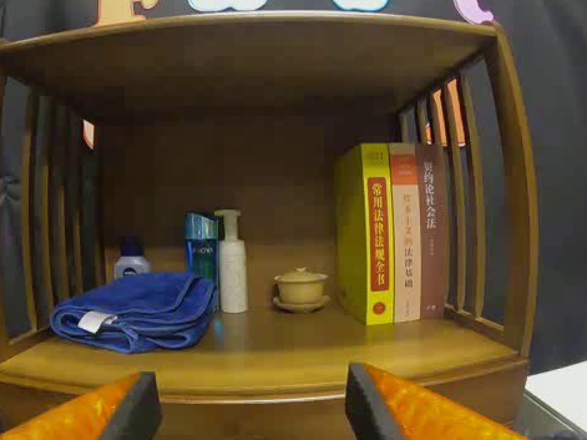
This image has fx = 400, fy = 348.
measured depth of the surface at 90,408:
0.104 m
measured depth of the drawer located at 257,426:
0.330 m
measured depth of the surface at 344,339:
0.496 m
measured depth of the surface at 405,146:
0.551 m
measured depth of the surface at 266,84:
0.549 m
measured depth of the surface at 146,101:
0.578 m
